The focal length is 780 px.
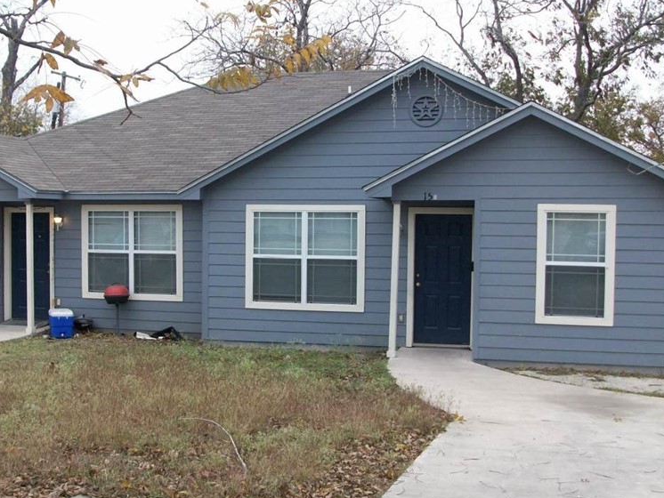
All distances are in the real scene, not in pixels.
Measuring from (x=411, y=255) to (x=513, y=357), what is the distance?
2.19m

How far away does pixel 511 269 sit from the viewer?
11008 mm

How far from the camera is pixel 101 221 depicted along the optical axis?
45.2 feet

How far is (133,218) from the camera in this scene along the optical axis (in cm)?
1357

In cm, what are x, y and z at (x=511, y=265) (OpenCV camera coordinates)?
(249, 23, 1101)

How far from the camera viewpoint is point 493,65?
22325 millimetres

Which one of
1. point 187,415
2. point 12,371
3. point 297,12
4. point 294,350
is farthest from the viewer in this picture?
point 297,12

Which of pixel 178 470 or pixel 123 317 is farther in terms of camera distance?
pixel 123 317

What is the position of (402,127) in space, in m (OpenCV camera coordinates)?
(1.11, -1.91, 12.27)

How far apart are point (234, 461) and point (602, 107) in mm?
19240

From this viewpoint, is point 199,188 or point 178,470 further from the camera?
point 199,188

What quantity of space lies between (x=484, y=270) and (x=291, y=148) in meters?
3.63

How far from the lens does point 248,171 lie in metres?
12.5

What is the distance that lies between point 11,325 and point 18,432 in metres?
7.88

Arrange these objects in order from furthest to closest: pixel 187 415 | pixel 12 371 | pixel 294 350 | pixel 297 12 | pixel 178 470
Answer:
pixel 297 12 > pixel 294 350 > pixel 12 371 > pixel 187 415 > pixel 178 470

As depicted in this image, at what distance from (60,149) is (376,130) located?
269 inches

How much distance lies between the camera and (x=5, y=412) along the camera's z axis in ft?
25.1

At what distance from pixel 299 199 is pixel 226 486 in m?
7.26

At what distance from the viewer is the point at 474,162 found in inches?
438

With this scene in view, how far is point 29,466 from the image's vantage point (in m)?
6.05

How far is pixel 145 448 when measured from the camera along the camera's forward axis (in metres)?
6.57

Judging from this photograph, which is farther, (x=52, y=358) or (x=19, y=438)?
(x=52, y=358)

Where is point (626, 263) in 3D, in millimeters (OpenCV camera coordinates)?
(3978, 197, 10810)
